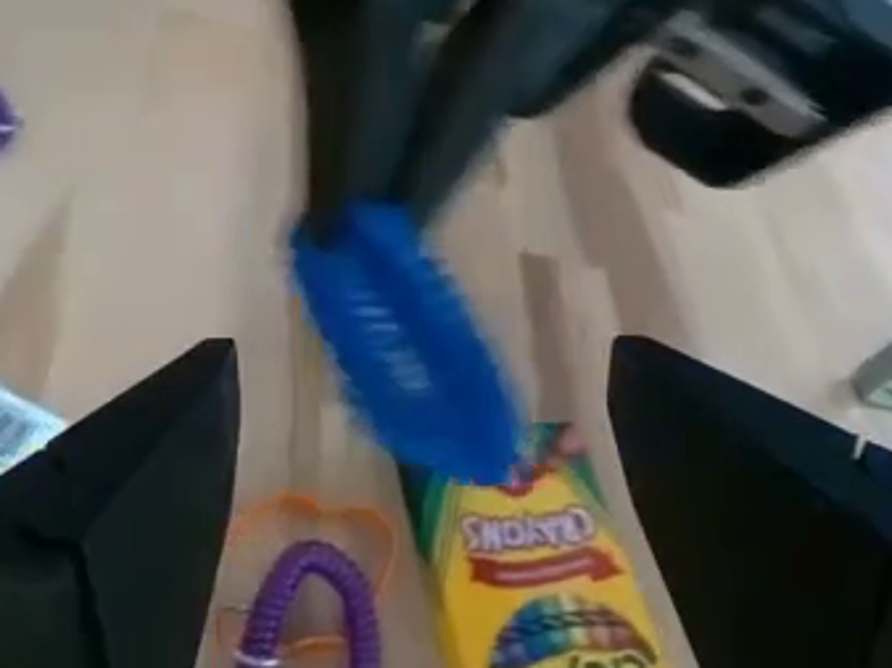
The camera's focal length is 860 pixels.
Q1. need to line the fingers up with the purple coil at (310, 555), which way, left or right?
A1. In the photo, the purple coil at (310, 555) is found to the left of the gripper.

Q2. Which direction, left or right, aligns the end effector with the yellow-and-green crayon box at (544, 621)?
A2. Horizontally, the yellow-and-green crayon box is offset from the gripper to the right.

Q3. Estimate how much forward motion is left before the fingertips come level with the yellow-and-green crayon box. I need it in centimeters.
A3. Along the tool axis, the yellow-and-green crayon box sits beyond the tool tip by 10.9 cm.

Q4. In this wrist-cam shot, should you move up or down to point straight at the yellow-and-green crayon box?
A4. To point right at the yellow-and-green crayon box, the image-frame shift for the gripper is down.

Q5. How much farther forward along the gripper's axis is the purple coil at (310, 555) than the fingertips, in centimeters?
A5. Along where the gripper points, the separation between its tips and the purple coil at (310, 555) is 10.3 cm.

